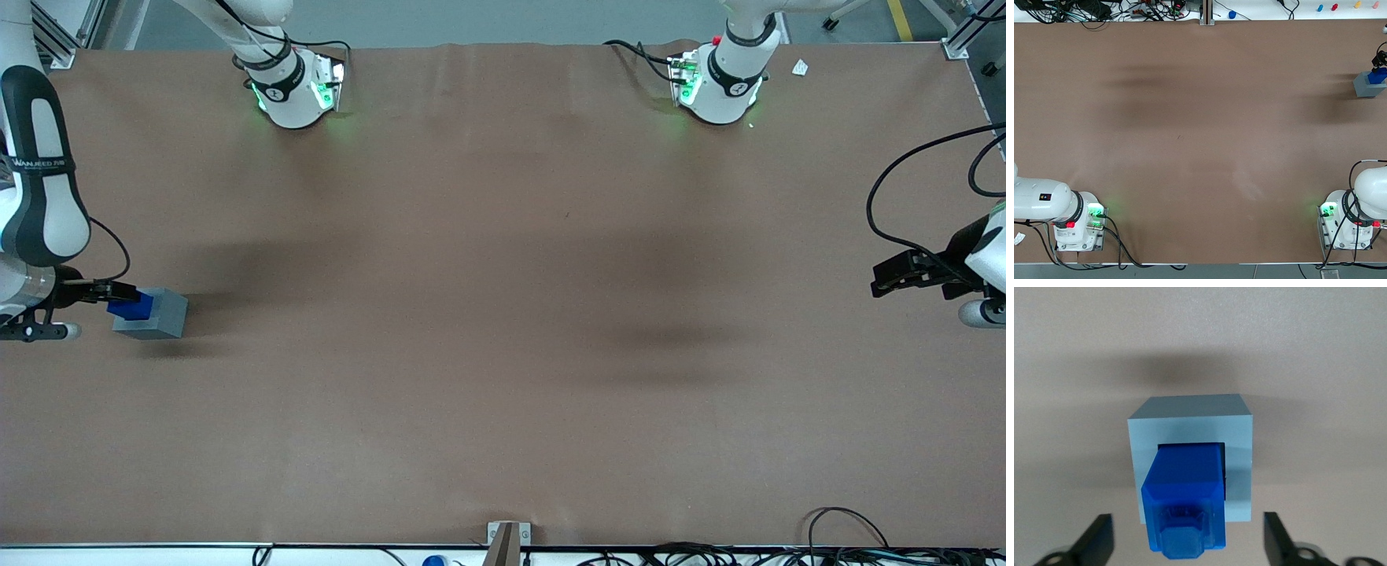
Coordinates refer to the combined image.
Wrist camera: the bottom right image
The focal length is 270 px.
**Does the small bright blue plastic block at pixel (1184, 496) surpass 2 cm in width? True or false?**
true

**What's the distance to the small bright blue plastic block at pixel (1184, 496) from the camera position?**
Looks like 5.5 in.

